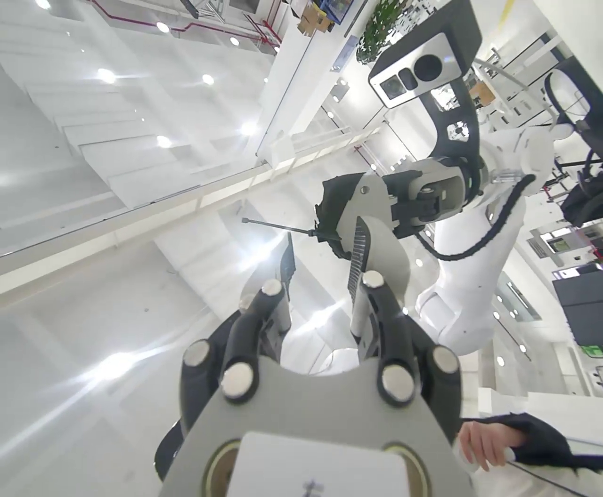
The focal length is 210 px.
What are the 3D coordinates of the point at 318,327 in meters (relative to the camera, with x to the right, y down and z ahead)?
(-0.026, 2.370, 5.181)

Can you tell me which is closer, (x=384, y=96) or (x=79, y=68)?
(x=384, y=96)

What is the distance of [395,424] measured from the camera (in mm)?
51

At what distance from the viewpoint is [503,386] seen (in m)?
5.497

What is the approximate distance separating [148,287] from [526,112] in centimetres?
584.1

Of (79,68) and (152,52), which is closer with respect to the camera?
(79,68)

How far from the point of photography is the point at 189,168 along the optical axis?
13.382 ft

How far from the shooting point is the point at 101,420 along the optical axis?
2685 millimetres

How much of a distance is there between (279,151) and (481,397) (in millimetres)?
7898

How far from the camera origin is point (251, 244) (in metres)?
4.976

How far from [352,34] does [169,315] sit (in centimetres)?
646.2

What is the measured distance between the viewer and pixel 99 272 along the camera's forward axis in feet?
10.968

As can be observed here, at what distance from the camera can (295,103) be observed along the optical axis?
500.4cm

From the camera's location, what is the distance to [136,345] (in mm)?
3256

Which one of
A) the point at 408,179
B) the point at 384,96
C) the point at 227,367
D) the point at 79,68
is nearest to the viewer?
the point at 227,367

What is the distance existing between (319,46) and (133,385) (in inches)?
262.63

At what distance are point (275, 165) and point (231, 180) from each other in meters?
1.365

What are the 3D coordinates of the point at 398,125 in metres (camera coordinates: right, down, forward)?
(2.371, -3.213, 6.300)

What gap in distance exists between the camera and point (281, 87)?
4.841 m

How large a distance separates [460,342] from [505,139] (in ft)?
1.227

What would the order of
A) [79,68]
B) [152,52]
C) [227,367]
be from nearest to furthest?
[227,367], [79,68], [152,52]

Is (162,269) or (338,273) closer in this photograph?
(162,269)

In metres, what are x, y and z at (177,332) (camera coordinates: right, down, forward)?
(-2.428, 1.711, 3.572)
